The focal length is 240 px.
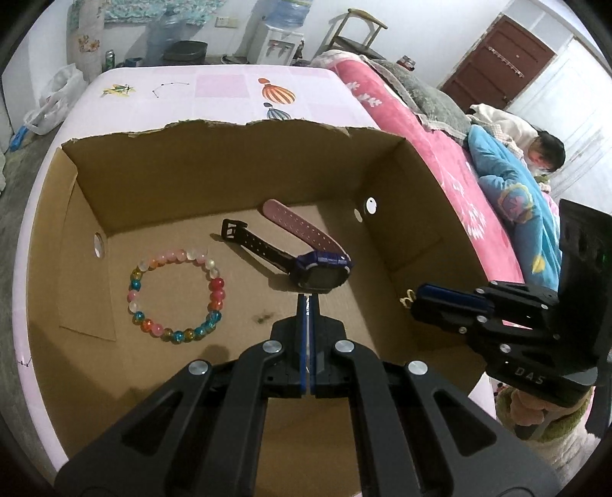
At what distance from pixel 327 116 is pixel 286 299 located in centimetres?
32.4

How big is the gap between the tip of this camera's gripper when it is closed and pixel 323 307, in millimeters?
92

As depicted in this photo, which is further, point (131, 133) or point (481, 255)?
point (481, 255)

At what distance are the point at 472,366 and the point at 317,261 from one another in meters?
0.16

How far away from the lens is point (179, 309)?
0.17 m

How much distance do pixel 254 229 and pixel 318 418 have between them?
18.6 centimetres

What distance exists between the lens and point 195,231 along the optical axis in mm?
200

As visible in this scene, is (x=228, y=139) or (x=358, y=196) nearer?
(x=228, y=139)

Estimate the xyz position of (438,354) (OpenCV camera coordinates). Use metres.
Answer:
(0.135, 0.116, 0.196)

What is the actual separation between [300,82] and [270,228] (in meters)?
0.35

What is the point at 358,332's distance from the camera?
218 mm

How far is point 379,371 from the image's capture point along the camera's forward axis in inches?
2.53

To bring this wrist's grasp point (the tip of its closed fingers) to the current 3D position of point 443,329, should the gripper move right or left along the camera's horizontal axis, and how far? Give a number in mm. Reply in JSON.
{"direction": "right", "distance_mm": 85}

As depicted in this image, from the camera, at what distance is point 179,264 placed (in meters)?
0.18

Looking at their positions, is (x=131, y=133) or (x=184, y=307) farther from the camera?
(x=184, y=307)

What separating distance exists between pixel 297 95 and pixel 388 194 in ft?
0.91

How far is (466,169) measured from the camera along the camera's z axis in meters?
0.53

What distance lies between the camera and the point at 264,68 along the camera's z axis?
15.34 inches

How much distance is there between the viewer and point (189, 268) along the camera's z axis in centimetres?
18.4

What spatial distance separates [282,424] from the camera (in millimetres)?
153

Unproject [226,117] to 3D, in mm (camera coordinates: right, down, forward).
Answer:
(-118, -182, 289)

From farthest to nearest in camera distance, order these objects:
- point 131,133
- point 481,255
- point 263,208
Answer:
1. point 481,255
2. point 263,208
3. point 131,133

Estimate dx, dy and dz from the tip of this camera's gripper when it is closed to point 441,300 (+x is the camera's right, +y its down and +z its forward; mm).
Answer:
(86, 2, 0)

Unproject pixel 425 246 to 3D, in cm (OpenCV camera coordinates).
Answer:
(11.7, 0.3, 21.3)

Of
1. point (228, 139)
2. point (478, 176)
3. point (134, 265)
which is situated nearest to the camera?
point (228, 139)

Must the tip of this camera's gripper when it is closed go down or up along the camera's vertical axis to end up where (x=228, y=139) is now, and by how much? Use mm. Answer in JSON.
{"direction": "up", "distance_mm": 105}

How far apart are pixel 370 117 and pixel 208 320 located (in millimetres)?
459
